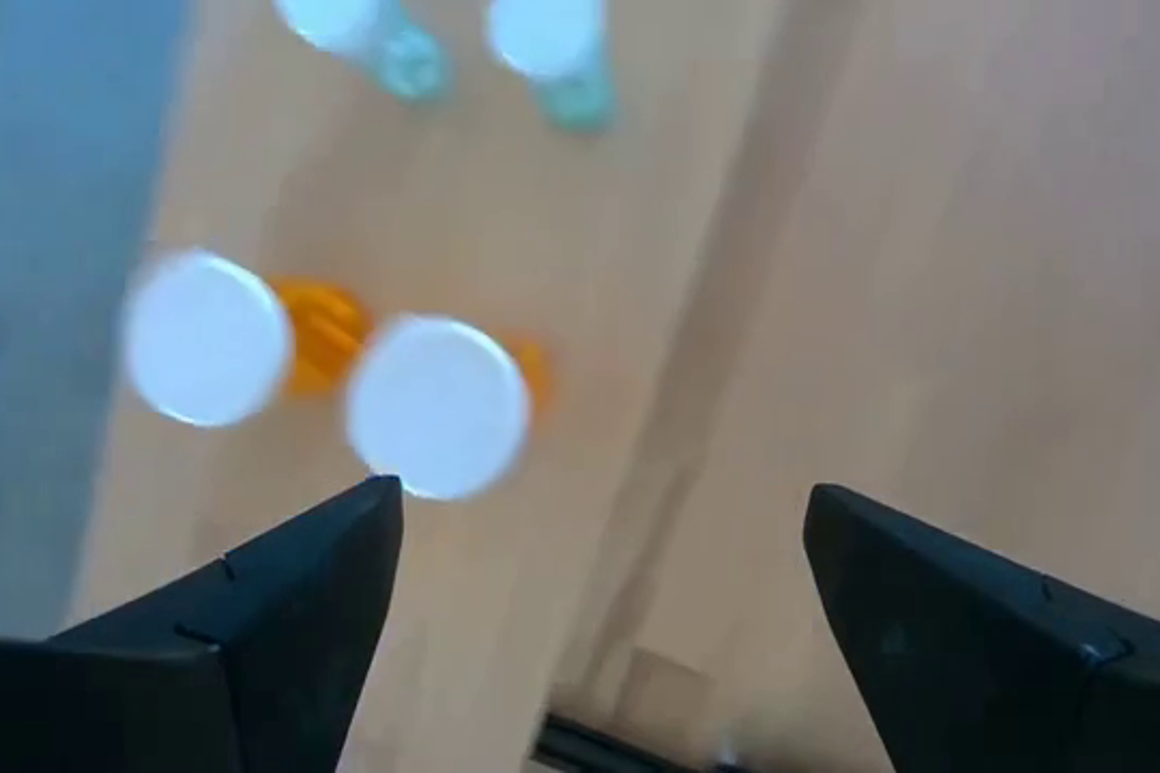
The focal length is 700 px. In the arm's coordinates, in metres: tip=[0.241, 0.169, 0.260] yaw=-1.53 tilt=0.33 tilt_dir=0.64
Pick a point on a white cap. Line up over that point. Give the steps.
White cap: pixel (439, 387)
Where the gripper would land: (647, 422)
Error right in the picture ≈ -0.049 m
Error up in the picture ≈ 0.016 m
Picture right, in the arm's axes = (cos(yaw), sin(yaw)) = (cos(-1.53), sin(-1.53)) = (0.041, -0.999)
Picture up, in the arm's axes = (-sin(yaw), cos(yaw)) = (0.999, 0.041)
Move = error right × picture right + error up × picture up = -0.049 × (0.041, -0.999) + 0.016 × (0.999, 0.041) = (0.014, 0.050) m
Target = tip + move = (0.241, 0.169) + (0.014, 0.050) = (0.255, 0.219) m
Length of the move = √(0.014² + 0.050²) = 0.052 m
Already lined up (within 0.02 m)? 0.052 ≥ 0.02, so no
